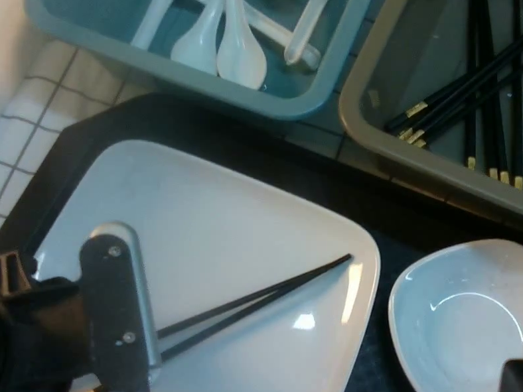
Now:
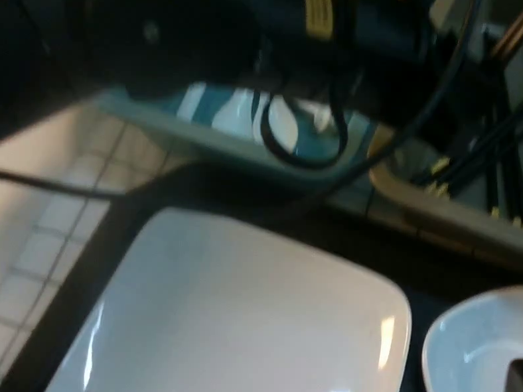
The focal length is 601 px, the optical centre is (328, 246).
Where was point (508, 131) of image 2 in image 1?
[490, 77]
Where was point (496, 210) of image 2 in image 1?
[472, 160]
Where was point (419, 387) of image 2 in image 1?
[384, 333]
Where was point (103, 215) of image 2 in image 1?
[53, 144]
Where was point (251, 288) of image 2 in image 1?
[213, 229]
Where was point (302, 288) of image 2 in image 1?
[267, 232]
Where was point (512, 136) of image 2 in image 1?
[494, 82]
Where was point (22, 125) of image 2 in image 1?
moved
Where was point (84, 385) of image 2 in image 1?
hidden
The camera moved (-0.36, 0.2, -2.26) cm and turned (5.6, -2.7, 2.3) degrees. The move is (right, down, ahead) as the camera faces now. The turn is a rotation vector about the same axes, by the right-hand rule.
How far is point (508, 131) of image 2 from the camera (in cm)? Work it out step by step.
Same point in image 1: (490, 77)
Lens distortion: small
Corrected for the turn = (490, 77) rotated by (-5.6, 2.7, -2.3) degrees = (511, 130)
Parallax in x = 511 - 508 = 3 px, too small to triangulate
Depth ~ 54.4 cm
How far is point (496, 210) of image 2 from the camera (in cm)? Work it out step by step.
Same point in image 1: (472, 160)
Lens distortion: small
Corrected for the turn = (472, 160) rotated by (-5.6, 2.7, -2.3) degrees = (498, 212)
Parallax in x = 498 - 496 = 2 px, too small to triangulate
Depth ~ 51.4 cm
